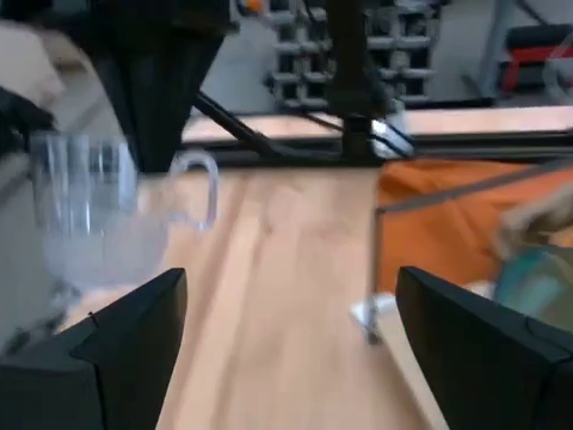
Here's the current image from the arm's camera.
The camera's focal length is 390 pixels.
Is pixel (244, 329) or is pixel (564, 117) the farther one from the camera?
pixel (564, 117)

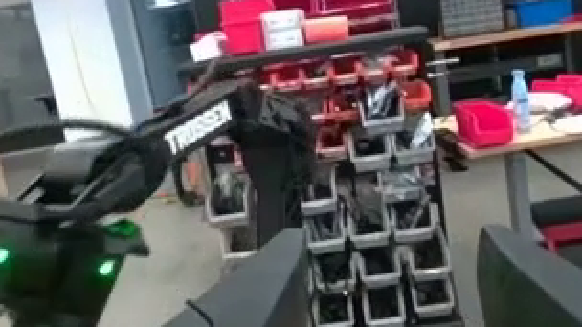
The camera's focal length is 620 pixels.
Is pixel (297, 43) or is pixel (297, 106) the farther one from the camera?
pixel (297, 43)

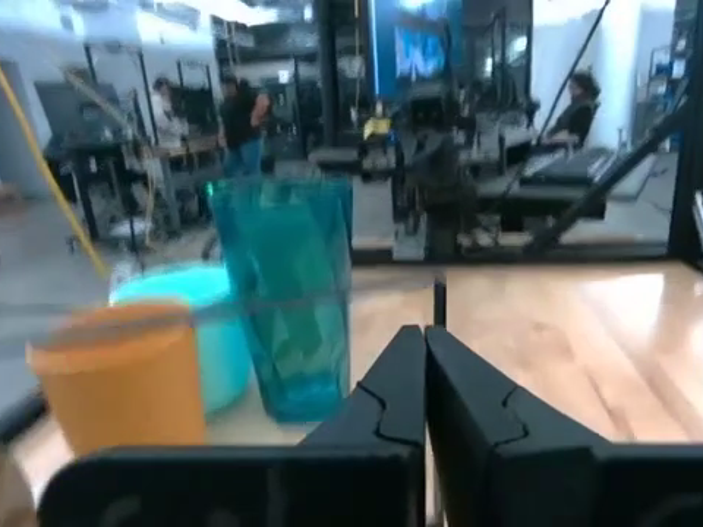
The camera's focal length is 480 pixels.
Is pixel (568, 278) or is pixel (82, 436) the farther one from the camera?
pixel (568, 278)

